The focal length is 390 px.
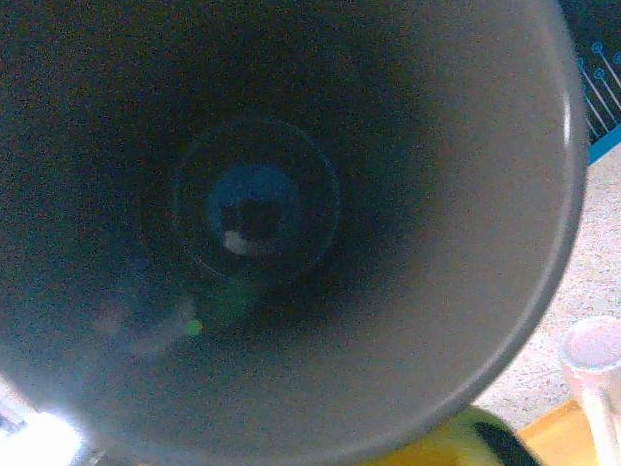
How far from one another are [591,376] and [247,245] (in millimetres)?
265

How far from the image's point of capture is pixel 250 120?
146mm

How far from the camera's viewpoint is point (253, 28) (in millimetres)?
91

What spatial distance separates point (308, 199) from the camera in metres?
0.152

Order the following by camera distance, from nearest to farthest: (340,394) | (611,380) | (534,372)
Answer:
(340,394)
(611,380)
(534,372)

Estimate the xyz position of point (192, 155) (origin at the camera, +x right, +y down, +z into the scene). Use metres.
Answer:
(-0.043, -0.028, 0.141)

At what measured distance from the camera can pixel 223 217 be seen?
149 mm

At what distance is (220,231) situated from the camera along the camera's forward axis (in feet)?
0.488

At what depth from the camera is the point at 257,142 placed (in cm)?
14.9

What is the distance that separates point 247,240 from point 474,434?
0.357ft

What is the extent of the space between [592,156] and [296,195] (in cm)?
72.6

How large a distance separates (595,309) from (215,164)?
1.522 feet

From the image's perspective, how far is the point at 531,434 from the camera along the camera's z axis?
366 mm

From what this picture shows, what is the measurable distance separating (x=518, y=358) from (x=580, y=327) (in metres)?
0.171

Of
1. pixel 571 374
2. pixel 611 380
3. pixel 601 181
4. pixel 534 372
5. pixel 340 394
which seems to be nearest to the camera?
pixel 340 394

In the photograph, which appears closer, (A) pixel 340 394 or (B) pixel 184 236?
(A) pixel 340 394

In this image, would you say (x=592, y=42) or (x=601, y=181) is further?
(x=592, y=42)

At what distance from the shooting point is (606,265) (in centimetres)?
46.5

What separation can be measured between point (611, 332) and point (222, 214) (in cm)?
29.1

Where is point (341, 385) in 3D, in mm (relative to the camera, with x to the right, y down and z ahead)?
(5, 24, 61)

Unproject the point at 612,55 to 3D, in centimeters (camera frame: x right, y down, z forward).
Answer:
(51.2, -30.1, 66.1)

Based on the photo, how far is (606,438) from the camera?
26.4 cm

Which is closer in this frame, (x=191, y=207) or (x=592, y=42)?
(x=191, y=207)
